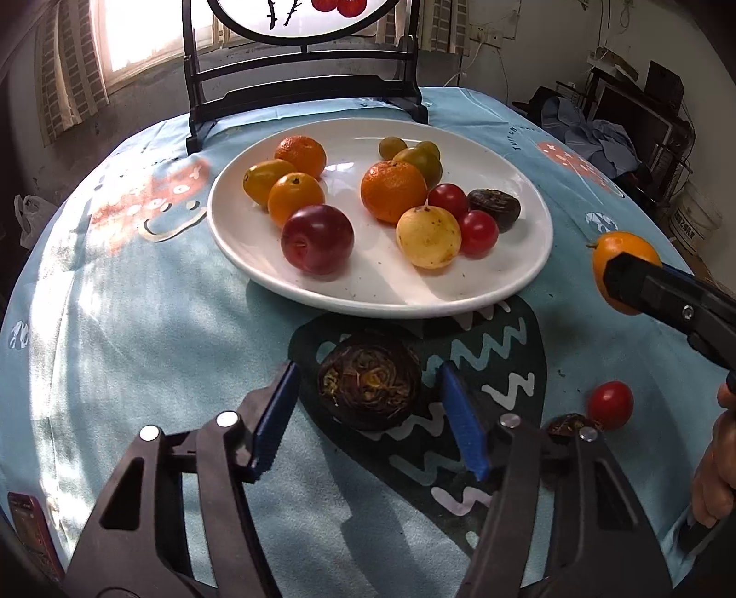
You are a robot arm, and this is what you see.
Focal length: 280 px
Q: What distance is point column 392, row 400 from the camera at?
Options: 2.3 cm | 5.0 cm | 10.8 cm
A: 10.8 cm
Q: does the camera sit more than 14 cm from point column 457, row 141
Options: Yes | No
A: Yes
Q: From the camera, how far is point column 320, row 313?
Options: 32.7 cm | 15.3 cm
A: 15.3 cm
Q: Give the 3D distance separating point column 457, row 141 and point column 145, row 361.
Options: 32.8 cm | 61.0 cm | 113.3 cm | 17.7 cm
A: 32.8 cm
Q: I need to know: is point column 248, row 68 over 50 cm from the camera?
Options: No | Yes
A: No
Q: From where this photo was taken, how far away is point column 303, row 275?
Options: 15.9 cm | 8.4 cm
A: 15.9 cm
